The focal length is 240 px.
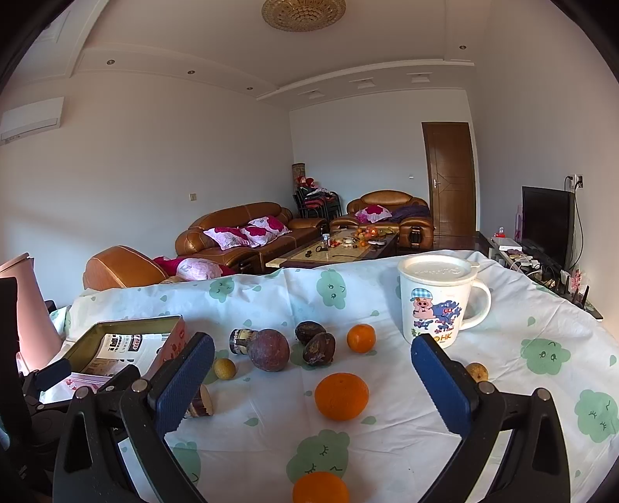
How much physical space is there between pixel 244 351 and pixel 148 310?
0.21 meters

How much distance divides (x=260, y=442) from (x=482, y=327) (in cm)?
29.0

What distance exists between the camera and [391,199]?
3778 millimetres

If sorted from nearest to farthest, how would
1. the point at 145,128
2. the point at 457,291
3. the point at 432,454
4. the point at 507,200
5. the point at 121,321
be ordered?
the point at 432,454, the point at 457,291, the point at 121,321, the point at 145,128, the point at 507,200

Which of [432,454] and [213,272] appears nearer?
[432,454]

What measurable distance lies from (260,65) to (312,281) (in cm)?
359.6

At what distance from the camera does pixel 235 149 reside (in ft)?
11.02

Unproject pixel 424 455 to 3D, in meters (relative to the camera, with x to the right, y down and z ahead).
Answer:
(0.089, 0.156, 0.117)

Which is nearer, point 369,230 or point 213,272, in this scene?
point 213,272

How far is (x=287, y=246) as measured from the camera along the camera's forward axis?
9.292 ft

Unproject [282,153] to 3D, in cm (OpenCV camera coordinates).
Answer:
(-52.6, -193.6, 440.1)

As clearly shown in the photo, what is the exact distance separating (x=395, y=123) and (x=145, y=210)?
4.18 meters

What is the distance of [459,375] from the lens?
6.4 cm

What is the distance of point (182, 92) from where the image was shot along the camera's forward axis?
2375 millimetres

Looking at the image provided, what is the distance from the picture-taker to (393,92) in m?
3.57

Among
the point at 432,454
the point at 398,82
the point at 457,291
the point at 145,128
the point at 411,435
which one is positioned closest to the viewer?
the point at 432,454

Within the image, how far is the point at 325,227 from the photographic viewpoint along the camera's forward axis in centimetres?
383.9

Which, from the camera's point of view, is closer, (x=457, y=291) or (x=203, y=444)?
(x=203, y=444)

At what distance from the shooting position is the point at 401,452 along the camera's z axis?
0.13m

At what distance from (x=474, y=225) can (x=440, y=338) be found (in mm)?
4473

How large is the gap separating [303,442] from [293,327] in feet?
0.64

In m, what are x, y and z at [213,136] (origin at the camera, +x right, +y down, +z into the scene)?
(-1.377, -1.675, 2.964)

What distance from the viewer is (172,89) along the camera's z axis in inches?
87.61
